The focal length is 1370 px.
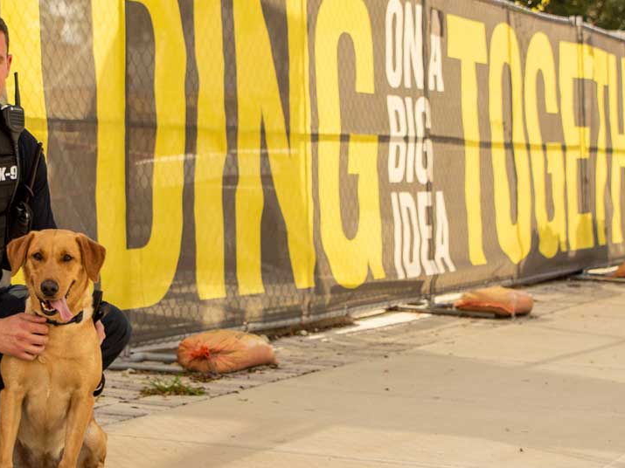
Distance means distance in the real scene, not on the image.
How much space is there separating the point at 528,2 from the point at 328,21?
1125 centimetres

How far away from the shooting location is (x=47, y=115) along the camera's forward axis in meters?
7.47

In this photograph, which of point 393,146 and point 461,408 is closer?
point 461,408

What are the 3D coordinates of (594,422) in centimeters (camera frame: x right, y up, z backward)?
(140, -94, -694)

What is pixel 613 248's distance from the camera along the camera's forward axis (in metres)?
17.0

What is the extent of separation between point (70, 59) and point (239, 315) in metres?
2.40

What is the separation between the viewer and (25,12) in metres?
7.38

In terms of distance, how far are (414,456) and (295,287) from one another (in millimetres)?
4076

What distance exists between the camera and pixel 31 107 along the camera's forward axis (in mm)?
7329

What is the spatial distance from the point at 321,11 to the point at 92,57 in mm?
2881

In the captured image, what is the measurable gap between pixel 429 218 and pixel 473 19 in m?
2.16

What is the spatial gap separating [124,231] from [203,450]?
2.45 metres

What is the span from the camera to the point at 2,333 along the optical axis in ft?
15.6

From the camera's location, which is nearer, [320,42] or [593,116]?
[320,42]

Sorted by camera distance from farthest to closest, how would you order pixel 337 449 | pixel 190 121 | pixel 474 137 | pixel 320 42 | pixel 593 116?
1. pixel 593 116
2. pixel 474 137
3. pixel 320 42
4. pixel 190 121
5. pixel 337 449

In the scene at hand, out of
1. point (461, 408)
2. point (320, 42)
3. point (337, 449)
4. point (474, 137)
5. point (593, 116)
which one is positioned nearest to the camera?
point (337, 449)

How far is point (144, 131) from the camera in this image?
27.2ft

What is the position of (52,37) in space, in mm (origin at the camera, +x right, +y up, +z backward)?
(-1443, 1097, -7576)

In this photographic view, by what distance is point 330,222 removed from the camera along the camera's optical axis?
10.5 meters

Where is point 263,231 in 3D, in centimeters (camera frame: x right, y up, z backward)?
(-34, 2, -958)

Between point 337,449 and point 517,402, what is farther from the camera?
point 517,402

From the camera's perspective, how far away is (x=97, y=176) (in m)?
7.87

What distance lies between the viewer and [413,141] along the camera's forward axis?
1177 cm
